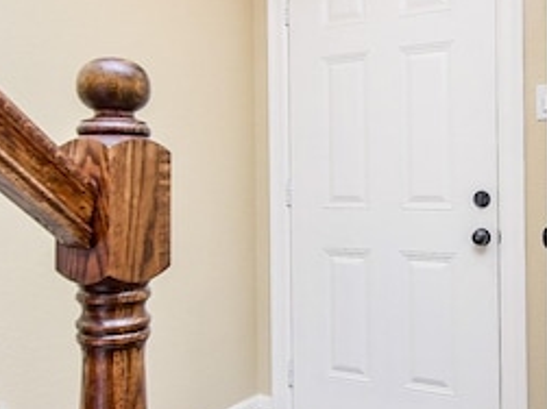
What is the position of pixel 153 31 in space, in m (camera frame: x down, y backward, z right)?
(-0.62, -2.17, -0.41)

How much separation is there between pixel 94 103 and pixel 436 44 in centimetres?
177

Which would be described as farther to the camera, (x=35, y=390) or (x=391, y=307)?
(x=391, y=307)

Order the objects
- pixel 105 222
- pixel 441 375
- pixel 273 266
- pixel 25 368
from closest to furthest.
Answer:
pixel 105 222, pixel 25 368, pixel 441 375, pixel 273 266

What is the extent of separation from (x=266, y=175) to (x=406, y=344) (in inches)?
36.5

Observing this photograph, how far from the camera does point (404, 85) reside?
7.31 ft

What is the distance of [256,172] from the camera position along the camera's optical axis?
2.65 m

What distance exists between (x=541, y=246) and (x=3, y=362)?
5.59ft

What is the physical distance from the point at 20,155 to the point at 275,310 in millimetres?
2116

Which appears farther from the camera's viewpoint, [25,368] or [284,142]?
[284,142]

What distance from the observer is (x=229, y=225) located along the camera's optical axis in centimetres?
254

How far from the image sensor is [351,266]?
2418 mm

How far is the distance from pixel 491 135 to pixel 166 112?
1.18m

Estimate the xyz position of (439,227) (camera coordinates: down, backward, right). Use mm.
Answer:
(86, -2189, 638)

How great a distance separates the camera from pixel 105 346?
0.65 metres

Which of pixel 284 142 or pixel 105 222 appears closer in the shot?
pixel 105 222

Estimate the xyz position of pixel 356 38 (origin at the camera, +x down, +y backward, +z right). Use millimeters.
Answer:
(-671, -2327, 343)

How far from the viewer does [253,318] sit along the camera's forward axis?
2676 mm

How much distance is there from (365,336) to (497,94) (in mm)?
1087

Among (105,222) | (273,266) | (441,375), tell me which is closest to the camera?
(105,222)

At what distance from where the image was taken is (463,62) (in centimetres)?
209

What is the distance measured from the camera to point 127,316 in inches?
25.8

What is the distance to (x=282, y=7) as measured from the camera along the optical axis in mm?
2524
